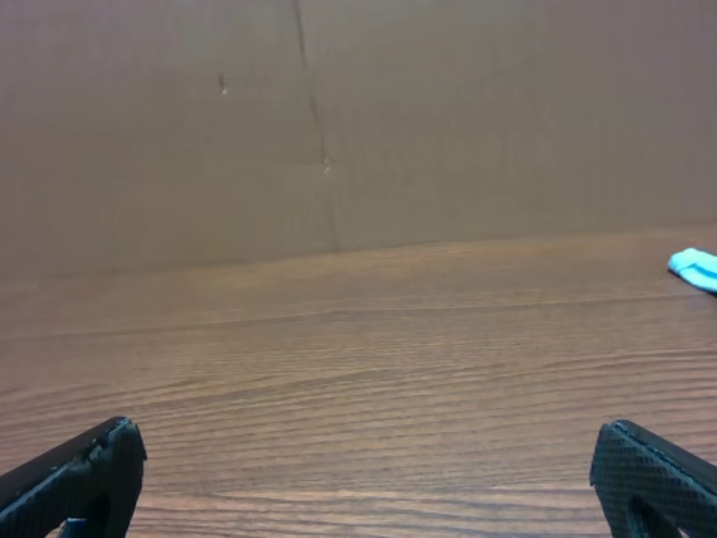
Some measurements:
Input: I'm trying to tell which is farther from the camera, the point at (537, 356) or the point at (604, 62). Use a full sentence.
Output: Of the two, the point at (537, 356) and the point at (604, 62), the farther is the point at (604, 62).
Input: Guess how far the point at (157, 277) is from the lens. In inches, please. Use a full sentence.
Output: Along the camera's viewing axis, the point at (157, 277) is 26.1 inches out.
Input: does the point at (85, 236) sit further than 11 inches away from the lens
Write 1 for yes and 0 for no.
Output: 1
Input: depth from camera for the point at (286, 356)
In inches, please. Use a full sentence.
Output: In camera coordinates, the point at (286, 356) has a depth of 17.7 inches.
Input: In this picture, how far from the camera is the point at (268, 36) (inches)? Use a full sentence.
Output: From the lens, the point at (268, 36) is about 21.0 inches away.
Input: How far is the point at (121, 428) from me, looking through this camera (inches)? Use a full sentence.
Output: Seen from the camera, the point at (121, 428) lies at a depth of 3.5 inches.
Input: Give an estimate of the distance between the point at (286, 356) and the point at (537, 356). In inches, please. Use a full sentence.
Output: Between the point at (286, 356) and the point at (537, 356), the distance is 8.7 inches.
